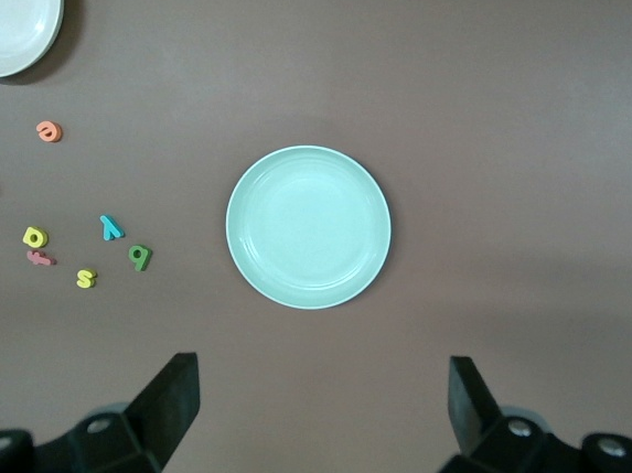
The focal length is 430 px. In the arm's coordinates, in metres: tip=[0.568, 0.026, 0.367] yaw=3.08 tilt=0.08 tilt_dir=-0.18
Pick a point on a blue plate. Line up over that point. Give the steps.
Blue plate: pixel (307, 216)
Spot straight below the gripper: (367, 227)
Error right in the image ~ -0.075 m
Error up in the image ~ 0.013 m
Image right, in the arm's axes = (cos(yaw), sin(yaw)) = (cos(3.08), sin(3.08)) = (-0.998, 0.062)
Image up, in the arm's axes = (-sin(yaw), cos(yaw)) = (-0.062, -0.998)
Move = error right * image right + error up * image up = -0.075 * (-0.998, 0.062) + 0.013 * (-0.062, -0.998) = (0.074, -0.018) m
Goal = tip + move = (0.568, 0.026) + (0.074, -0.018) = (0.642, 0.008) m
Length of the move = sqrt(0.074**2 + (-0.018)**2) = 0.076 m
Lined up already (within 0.02 m)? 0.076 >= 0.02, so no
